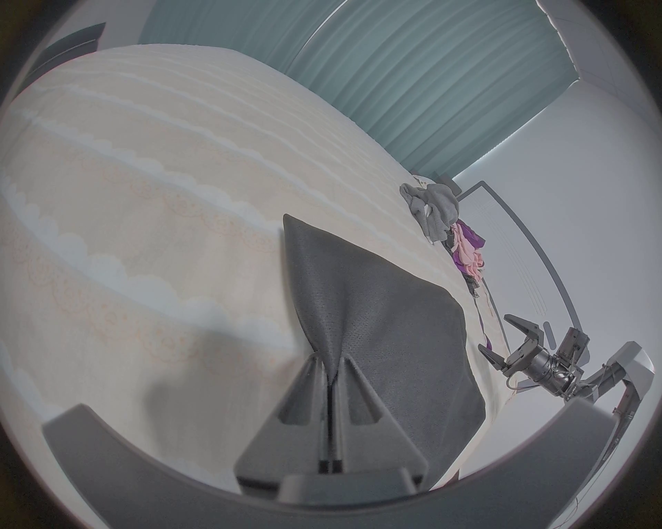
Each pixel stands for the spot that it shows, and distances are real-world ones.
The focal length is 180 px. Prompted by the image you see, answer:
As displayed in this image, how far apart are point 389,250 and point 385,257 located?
0.068 ft

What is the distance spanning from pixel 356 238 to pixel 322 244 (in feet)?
0.233

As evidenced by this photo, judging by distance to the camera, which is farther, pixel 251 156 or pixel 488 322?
pixel 488 322

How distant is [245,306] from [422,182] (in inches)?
56.42

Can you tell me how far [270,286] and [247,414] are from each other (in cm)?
7.1

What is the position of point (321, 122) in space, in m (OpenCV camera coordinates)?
(-0.022, -0.378, 0.397)

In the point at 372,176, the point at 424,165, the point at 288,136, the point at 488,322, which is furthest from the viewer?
the point at 424,165

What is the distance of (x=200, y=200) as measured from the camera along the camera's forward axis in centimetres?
10.0

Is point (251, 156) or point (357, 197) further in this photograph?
point (357, 197)

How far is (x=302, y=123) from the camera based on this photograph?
0.959 ft

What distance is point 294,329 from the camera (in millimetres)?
102

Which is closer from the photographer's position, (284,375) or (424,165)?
(284,375)

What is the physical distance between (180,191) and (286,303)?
0.338ft

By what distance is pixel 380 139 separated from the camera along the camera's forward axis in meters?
1.303

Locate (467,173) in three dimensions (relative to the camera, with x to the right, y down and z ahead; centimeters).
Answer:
(128.1, -85.6, 130.8)

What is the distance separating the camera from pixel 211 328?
0.075 meters

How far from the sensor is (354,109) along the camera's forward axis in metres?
1.117

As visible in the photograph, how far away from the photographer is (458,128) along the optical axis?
1080 mm

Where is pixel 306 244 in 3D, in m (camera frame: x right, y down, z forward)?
(-0.017, -0.014, 0.126)

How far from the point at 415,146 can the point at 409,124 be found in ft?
0.704

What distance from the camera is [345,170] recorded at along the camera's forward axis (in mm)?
288

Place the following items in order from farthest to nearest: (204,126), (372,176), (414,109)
(414,109), (372,176), (204,126)

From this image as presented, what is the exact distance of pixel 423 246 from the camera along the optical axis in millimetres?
363
